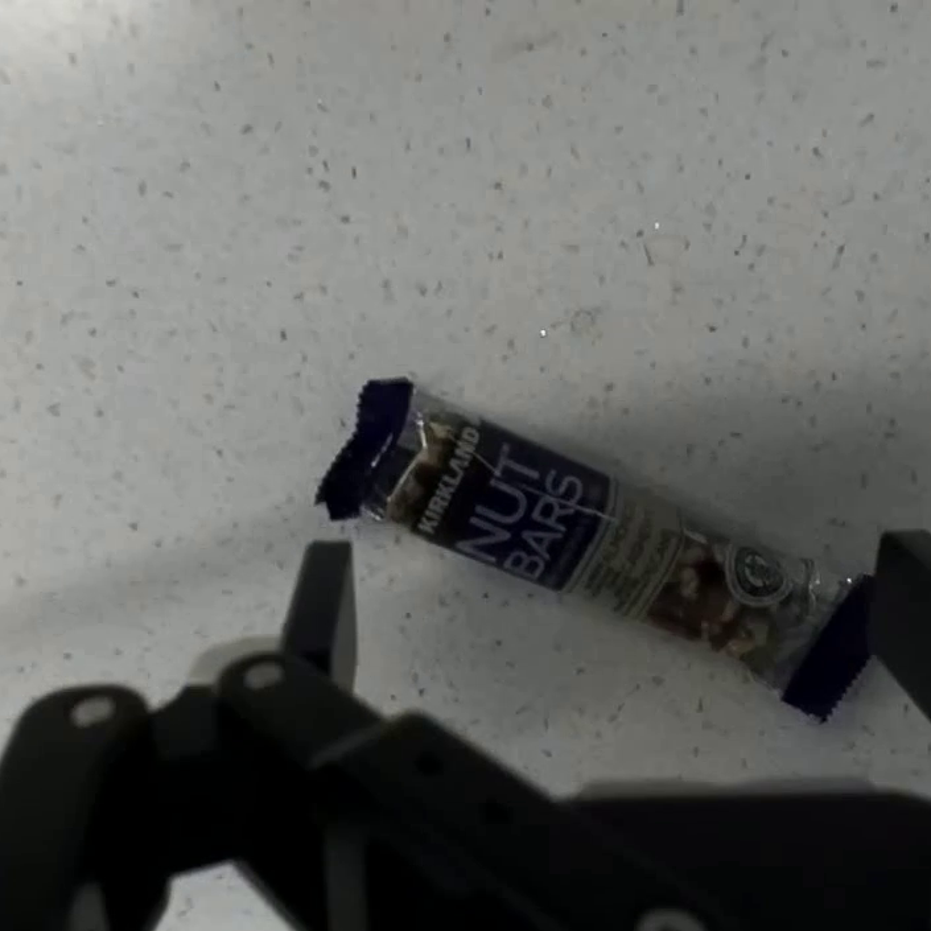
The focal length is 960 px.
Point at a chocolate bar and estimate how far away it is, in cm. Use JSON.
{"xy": [437, 473], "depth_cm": 25.1}
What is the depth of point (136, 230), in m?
0.249
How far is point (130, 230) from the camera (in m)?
0.249
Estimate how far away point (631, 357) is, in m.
0.263
